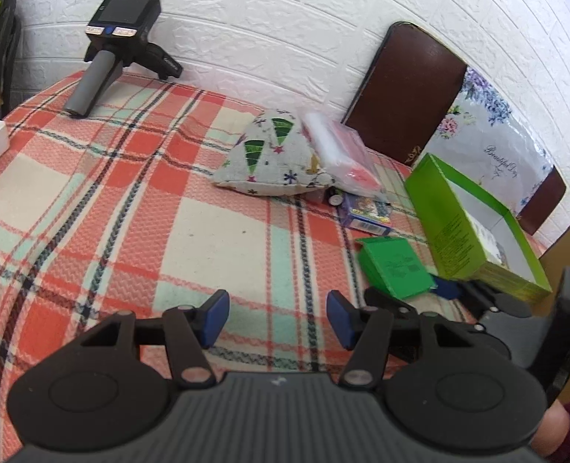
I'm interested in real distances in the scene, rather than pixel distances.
**Distance between pixel column 240, row 19 and pixel column 264, row 215 please**
It comes to 32.7 centimetres.

**For this image, determine the depth of pixel column 240, row 149.**
It's about 24.1 centimetres away.

**How much distance separates the camera from pixel column 240, row 19?**
The depth is 32.8 centimetres.

**What distance separates pixel column 239, row 326 from pixel column 399, row 253?**
Roughly 16.8 centimetres.

**Find the distance between pixel column 204, row 149 and pixel column 240, row 149.**
Roughly 5.4 centimetres.

**Tell me which of pixel column 204, row 149 and pixel column 239, row 326 is more distant from the lens.**
Pixel column 204, row 149 is farther.

**Give the depth of pixel column 224, row 220 relative to the camera.**
Approximately 21.9 centimetres.

